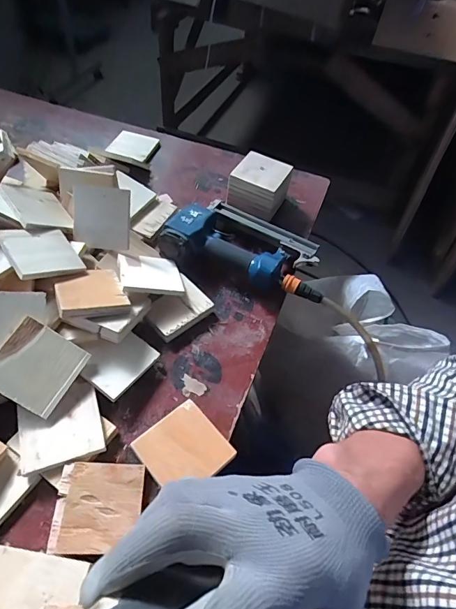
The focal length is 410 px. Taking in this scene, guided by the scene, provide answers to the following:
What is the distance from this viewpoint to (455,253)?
1.549 m

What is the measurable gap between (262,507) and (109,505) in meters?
0.286

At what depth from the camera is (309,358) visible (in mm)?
823

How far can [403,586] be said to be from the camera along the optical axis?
10.46 inches

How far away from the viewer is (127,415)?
0.519 m

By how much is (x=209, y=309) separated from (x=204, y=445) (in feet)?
0.654

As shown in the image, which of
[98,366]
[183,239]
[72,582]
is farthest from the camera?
[183,239]

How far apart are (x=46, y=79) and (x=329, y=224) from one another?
1.398 meters

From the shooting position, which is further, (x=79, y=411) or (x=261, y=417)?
(x=261, y=417)

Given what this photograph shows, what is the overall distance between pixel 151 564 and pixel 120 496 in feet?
0.937

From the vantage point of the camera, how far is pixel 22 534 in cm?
43.7

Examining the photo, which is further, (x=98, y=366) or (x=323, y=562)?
(x=98, y=366)

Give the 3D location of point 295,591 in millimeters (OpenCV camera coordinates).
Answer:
(31, 132, 191)

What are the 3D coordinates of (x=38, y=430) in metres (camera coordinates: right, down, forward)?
(-0.219, 0.145, 0.474)

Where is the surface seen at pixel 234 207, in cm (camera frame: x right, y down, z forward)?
(1.2, -17.3, 72.9)

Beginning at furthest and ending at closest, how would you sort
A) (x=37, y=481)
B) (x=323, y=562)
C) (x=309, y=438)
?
(x=309, y=438) → (x=37, y=481) → (x=323, y=562)

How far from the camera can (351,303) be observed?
78.8cm

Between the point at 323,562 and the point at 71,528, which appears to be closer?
the point at 323,562

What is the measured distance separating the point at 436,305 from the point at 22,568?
1.554 meters

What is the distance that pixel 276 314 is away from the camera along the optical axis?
63.7 cm

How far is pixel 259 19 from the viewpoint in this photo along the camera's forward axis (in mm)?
1228

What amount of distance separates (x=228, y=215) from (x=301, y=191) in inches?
7.77

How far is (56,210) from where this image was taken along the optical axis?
0.628 metres
